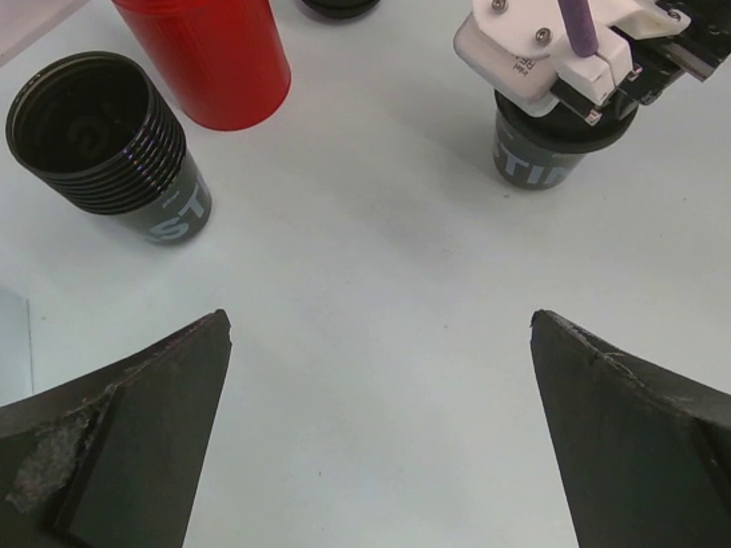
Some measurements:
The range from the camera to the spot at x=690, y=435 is 72 mm.
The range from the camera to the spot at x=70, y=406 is 84 mm.
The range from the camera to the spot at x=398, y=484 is 358 mm.
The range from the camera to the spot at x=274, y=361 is 393 mm.
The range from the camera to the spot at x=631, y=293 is 389 mm.
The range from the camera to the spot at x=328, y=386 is 384 mm.
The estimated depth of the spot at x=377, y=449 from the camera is 367 mm.
